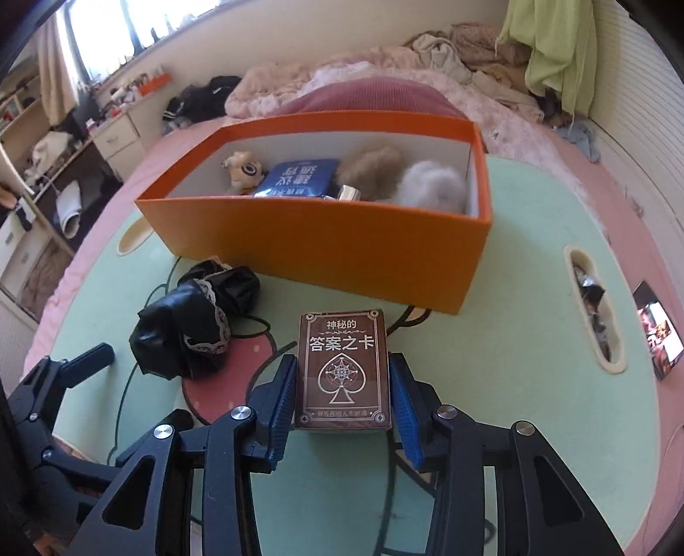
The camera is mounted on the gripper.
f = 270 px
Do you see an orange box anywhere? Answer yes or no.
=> Yes
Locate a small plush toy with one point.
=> 243,169
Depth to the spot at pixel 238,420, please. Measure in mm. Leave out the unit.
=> 65
